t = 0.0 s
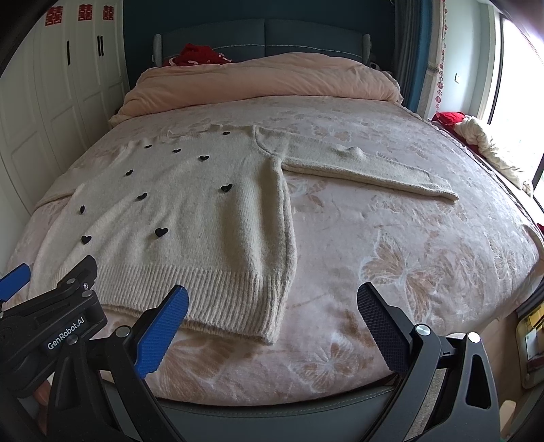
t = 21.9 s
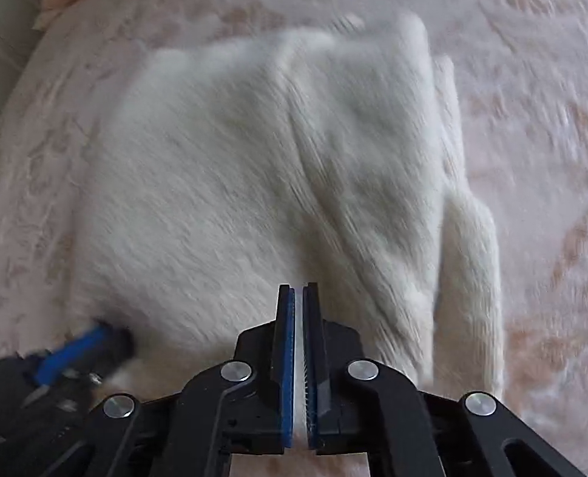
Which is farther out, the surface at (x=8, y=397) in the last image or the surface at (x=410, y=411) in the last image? The surface at (x=8, y=397) in the last image.
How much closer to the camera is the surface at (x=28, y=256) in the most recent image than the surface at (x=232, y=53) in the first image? 858 mm.
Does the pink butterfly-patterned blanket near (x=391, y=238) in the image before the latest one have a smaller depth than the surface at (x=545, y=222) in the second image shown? No.
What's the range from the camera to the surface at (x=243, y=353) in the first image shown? 180 mm.
